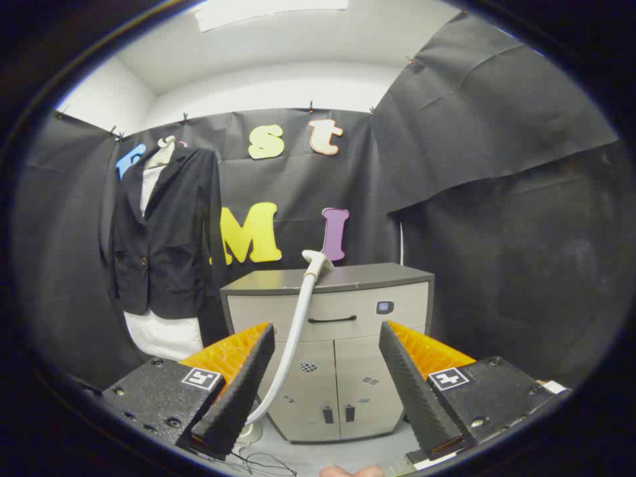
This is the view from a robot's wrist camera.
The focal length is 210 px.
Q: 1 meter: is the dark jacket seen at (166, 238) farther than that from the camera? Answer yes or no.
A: No.
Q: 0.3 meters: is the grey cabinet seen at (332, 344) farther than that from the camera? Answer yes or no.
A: Yes.
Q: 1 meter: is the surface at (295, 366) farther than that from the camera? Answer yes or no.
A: No.
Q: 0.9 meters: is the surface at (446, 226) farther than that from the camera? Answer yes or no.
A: No.
